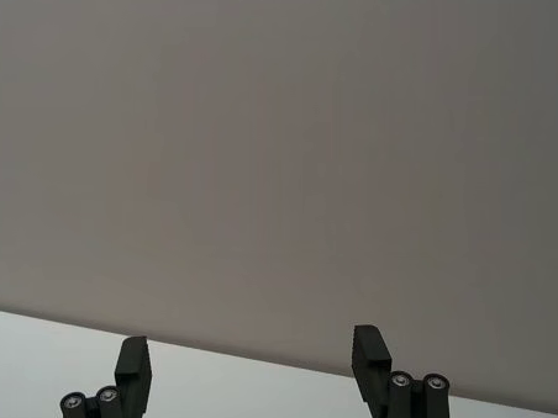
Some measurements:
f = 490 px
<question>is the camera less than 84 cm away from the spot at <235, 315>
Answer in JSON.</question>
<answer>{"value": true}</answer>
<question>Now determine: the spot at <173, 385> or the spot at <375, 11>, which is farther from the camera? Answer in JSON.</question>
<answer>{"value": "spot at <173, 385>"}</answer>
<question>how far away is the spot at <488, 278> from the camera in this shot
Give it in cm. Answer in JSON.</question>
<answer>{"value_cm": 39}</answer>
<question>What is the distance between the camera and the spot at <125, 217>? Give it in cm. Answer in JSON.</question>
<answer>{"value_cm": 42}</answer>
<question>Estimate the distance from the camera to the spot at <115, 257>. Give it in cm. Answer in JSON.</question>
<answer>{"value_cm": 44}</answer>
